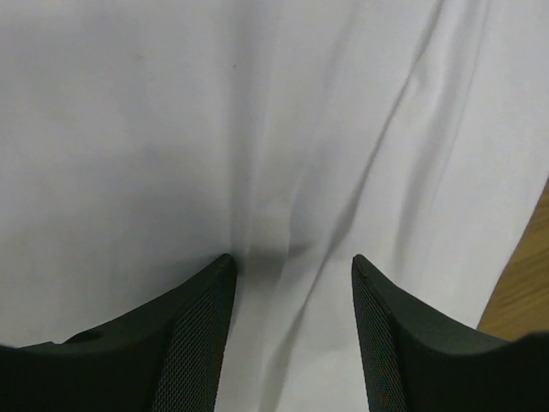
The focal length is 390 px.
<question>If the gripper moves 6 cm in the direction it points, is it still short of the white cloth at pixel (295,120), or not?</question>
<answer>no</answer>
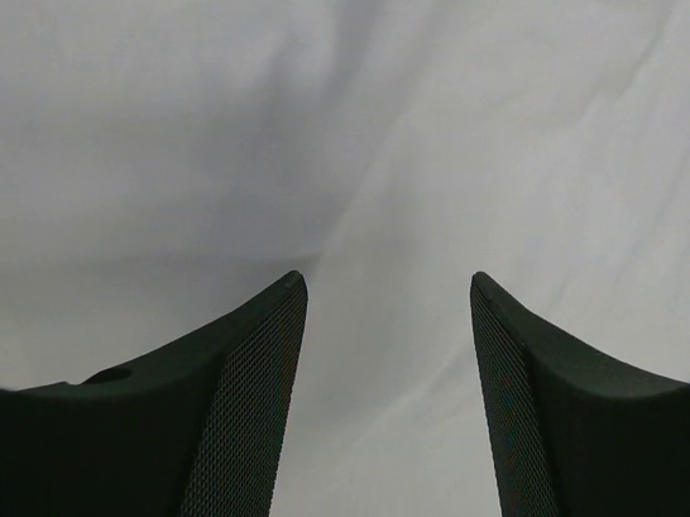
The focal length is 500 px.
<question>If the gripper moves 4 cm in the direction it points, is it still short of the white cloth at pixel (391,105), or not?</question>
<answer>yes</answer>
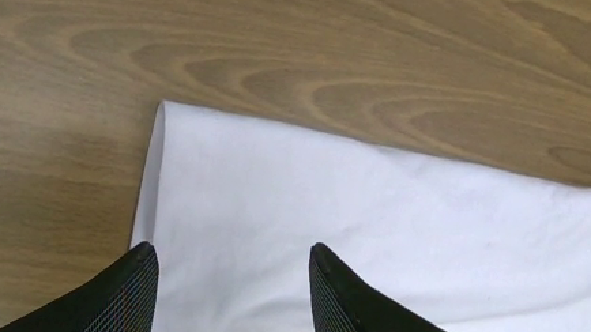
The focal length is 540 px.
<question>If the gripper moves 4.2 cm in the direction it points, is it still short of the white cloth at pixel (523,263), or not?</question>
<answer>yes</answer>
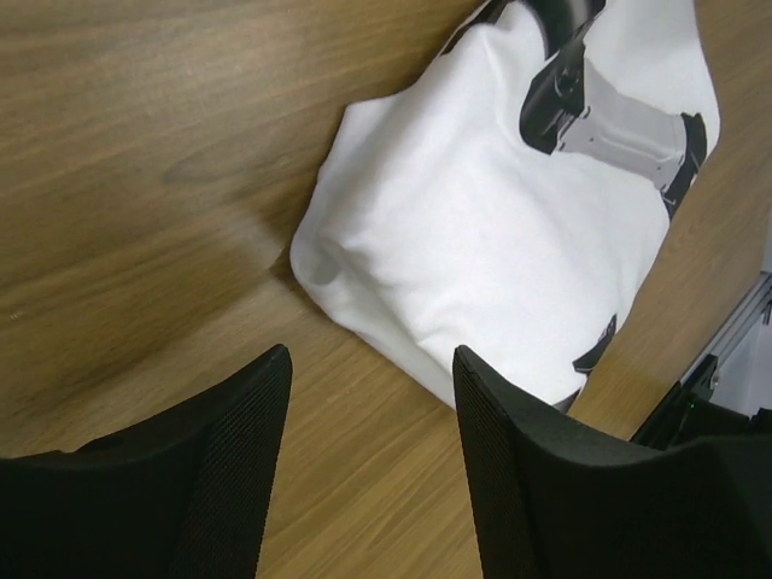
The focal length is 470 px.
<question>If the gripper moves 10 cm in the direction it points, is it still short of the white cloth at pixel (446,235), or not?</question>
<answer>no</answer>
